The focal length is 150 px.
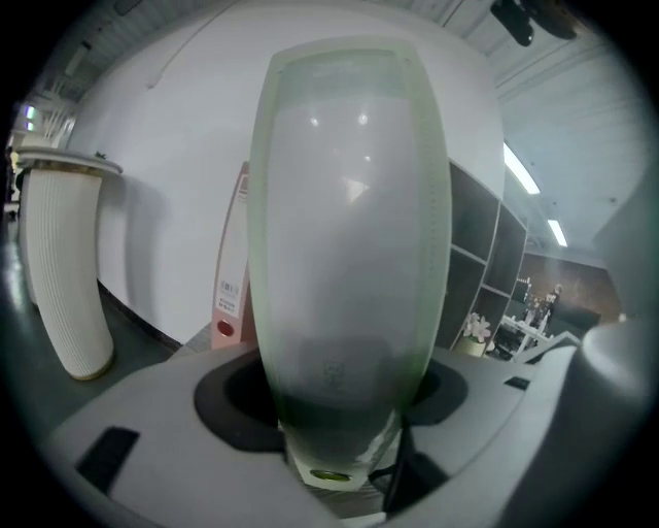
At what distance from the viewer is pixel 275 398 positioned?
0.078 metres

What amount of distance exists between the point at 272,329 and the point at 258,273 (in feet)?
0.091

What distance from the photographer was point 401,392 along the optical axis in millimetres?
71

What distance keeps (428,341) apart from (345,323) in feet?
0.144

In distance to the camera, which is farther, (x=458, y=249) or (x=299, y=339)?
(x=458, y=249)

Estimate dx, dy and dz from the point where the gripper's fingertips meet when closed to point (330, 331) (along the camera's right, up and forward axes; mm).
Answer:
(-9, 23, -43)

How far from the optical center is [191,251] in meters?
0.421

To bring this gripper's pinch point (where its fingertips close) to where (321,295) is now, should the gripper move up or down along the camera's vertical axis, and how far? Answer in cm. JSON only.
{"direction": "up", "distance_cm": 4.0}

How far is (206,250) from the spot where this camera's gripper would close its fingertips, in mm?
529

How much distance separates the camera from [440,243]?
5.8cm

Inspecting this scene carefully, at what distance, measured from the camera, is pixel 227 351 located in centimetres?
7.2

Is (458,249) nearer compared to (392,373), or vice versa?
(392,373)

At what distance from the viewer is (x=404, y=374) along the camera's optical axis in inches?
2.70

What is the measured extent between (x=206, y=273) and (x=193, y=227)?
0.532 ft

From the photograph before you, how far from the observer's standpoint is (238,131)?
0.365 m

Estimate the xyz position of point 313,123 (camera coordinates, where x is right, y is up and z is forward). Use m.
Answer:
(-0.008, 0.059, 0.052)

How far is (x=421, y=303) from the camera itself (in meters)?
0.063

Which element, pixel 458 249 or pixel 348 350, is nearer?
pixel 348 350

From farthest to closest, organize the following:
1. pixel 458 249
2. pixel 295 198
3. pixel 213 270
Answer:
pixel 213 270 → pixel 458 249 → pixel 295 198

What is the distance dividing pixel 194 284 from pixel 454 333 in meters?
0.886

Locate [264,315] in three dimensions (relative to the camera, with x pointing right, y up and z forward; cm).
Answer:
(-3.2, -2.5, 6.8)

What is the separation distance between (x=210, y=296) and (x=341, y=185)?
596mm

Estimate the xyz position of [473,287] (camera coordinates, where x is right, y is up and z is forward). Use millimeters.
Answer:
(433, -74, 376)

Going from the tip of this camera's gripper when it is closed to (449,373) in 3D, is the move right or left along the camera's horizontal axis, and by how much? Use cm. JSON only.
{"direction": "right", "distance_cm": 4.8}

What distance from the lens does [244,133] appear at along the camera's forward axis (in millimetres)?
369

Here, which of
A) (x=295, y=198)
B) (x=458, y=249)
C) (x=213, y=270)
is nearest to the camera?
(x=295, y=198)

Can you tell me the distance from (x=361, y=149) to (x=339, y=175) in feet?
0.048
